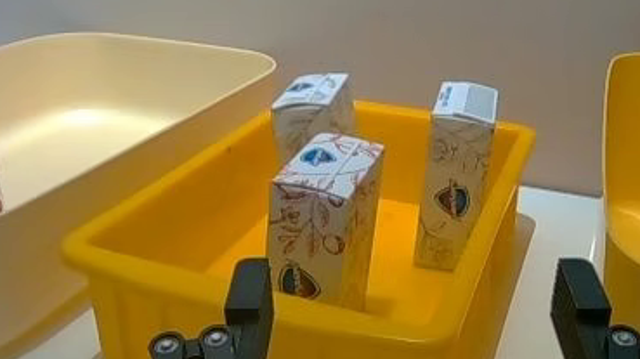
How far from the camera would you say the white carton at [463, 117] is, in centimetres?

37.1

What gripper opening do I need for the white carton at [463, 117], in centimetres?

3.4

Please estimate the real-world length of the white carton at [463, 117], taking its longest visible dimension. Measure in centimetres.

11.1

